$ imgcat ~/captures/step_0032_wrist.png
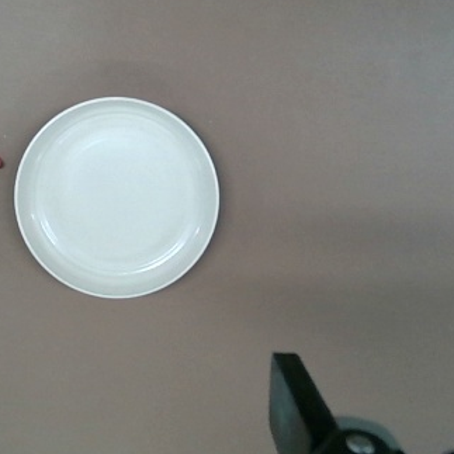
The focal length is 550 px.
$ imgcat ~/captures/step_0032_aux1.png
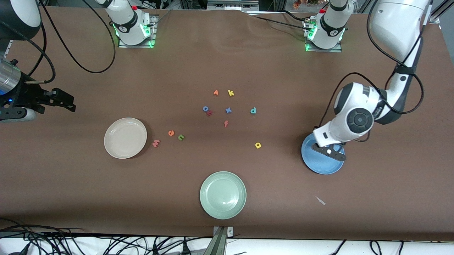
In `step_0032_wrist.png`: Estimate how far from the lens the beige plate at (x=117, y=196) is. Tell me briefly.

Maybe 54.8 cm.

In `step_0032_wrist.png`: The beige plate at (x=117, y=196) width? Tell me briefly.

Something like 20.3 cm.

